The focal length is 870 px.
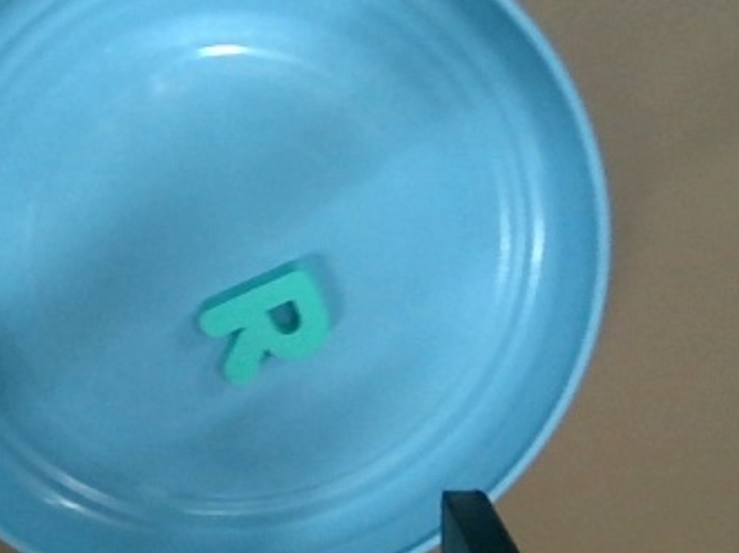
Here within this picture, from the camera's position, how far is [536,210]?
9.82 inches

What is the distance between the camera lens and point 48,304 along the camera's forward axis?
236 mm

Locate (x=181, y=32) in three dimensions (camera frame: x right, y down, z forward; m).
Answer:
(-0.049, -0.065, 0.220)

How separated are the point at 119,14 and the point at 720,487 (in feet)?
0.791

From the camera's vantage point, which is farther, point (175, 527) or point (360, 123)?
point (175, 527)

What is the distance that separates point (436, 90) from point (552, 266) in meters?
0.060

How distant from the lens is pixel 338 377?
26.1 centimetres

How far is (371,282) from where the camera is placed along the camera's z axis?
254 mm

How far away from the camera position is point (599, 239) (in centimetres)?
23.8

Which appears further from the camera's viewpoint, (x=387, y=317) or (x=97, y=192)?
(x=387, y=317)

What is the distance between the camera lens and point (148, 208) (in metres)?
0.234

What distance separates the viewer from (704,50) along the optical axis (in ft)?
0.840

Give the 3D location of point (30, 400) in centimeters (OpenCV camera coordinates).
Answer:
(-9.7, 3.6, 24.2)

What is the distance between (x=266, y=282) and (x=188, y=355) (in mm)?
34

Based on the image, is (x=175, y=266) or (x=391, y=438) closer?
(x=175, y=266)

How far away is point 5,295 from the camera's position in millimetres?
232

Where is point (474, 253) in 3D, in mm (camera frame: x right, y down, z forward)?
(29, -7, 255)

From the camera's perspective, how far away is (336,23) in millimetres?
226

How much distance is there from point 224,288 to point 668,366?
14.2 centimetres

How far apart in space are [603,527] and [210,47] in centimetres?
20.0

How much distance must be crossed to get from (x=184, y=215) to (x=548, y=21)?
11.5 cm
